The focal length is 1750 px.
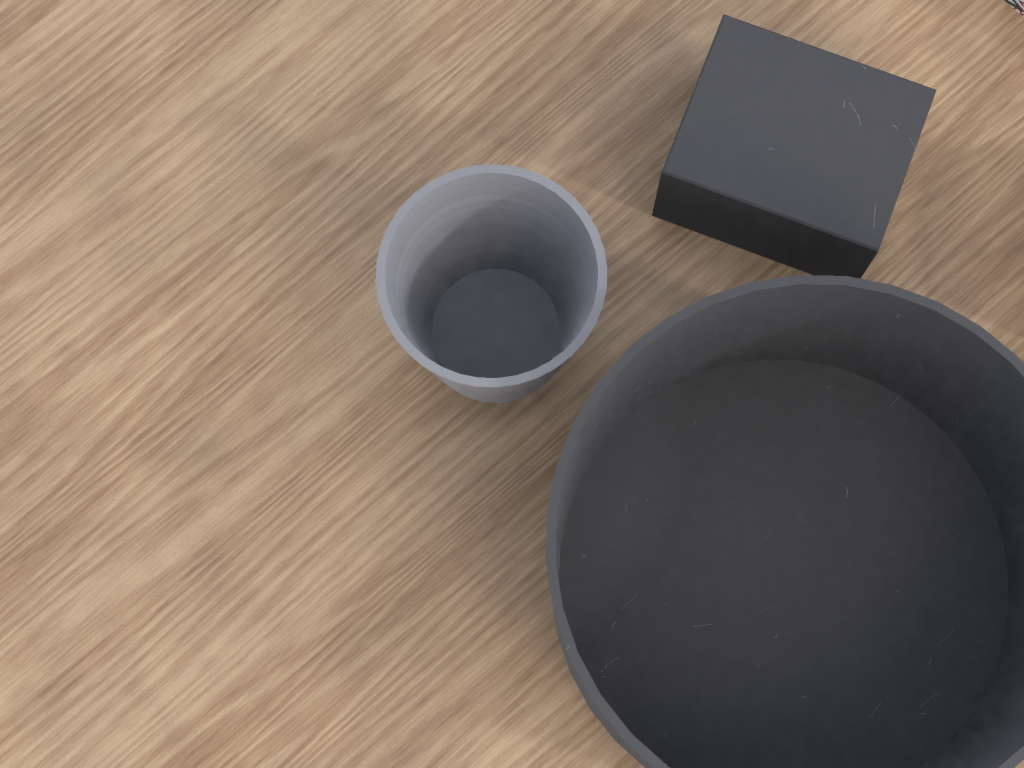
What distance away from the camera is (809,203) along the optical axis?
1.972ft

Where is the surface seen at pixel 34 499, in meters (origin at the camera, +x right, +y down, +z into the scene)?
(-0.173, 0.042, 0.631)

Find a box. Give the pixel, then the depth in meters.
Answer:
[791,151], 0.605 meters

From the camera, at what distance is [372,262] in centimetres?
64.9

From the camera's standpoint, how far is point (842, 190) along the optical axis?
0.602 m

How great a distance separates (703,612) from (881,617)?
0.205 feet

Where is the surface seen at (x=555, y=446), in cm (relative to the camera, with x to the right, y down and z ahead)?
(1.6, 2.3, 63.4)

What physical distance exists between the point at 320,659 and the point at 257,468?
0.073 metres

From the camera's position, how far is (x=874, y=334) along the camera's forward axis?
587 millimetres

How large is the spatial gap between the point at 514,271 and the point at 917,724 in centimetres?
21.6

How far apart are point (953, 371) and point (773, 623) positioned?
11.0cm

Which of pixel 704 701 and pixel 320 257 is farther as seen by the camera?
pixel 320 257

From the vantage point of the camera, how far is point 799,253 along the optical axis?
2.065ft

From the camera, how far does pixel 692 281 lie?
647mm

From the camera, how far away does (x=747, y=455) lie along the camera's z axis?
628mm

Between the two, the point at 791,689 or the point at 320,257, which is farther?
the point at 320,257

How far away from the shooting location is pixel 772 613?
0.616 meters
